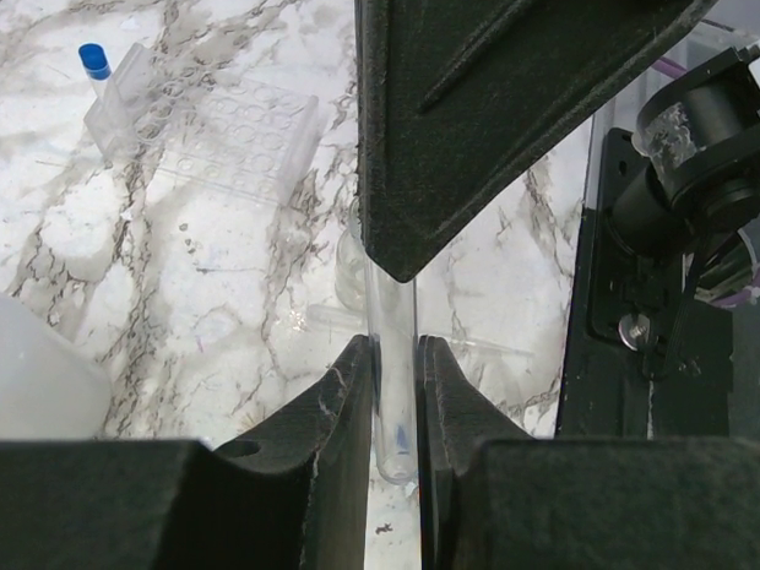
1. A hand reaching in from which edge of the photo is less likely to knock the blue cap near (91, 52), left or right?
right
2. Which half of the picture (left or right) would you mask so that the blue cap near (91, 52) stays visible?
right
